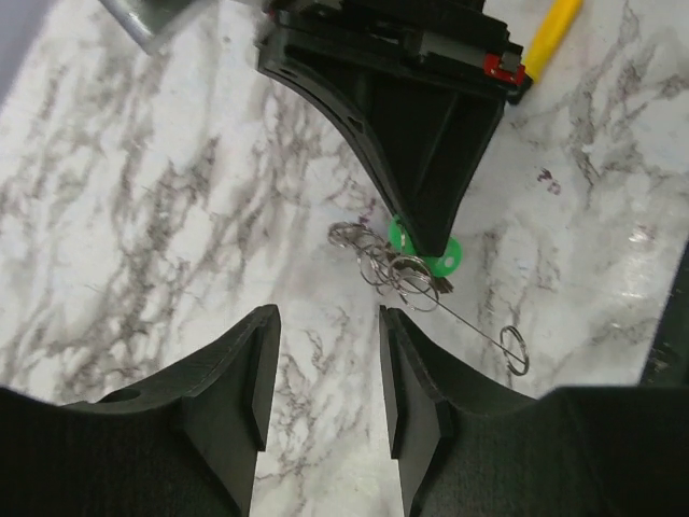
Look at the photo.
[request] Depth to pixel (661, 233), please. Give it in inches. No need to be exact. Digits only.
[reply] 11
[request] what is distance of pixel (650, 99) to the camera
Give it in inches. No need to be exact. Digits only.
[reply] 11
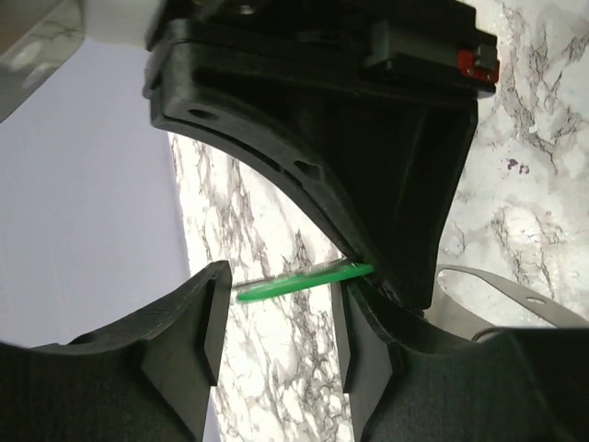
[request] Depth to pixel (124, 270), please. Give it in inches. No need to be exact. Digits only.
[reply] 27
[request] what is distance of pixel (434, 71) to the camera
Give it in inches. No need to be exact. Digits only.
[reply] 4
